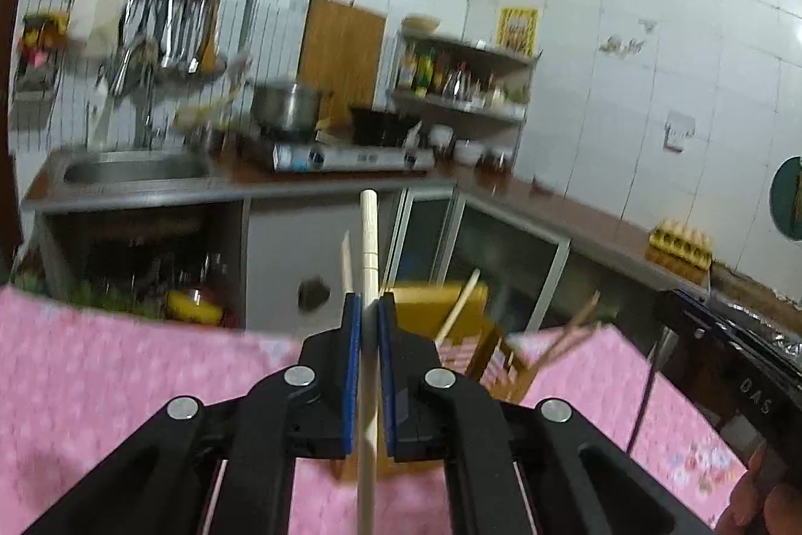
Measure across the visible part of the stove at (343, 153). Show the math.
Real size ~ 76.9 cm
Edge pixels: (236, 149), (434, 158)
Apparent size = sqrt((434 - 236)**2 + (158 - 149)**2) = 198 px
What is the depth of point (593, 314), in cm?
116.1
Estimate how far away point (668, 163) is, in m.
1.278
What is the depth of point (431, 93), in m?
1.814
